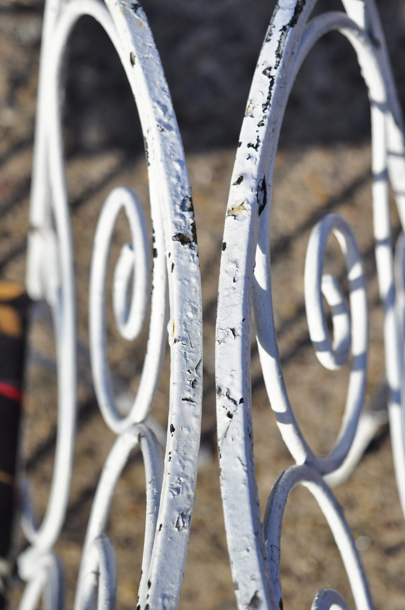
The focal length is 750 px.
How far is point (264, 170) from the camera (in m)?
0.263
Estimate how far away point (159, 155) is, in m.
0.271
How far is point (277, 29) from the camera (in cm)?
27.5
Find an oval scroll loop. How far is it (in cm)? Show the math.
Position in the image: (122, 304)
Edges: (122, 186), (122, 430)
Size in the image = 430 − 186 = 244 px
True size ≈ 11.0 cm
Distance from the camera = focal length × true size / size in the image = 750 × 11.0 / 244 = 33.8 cm
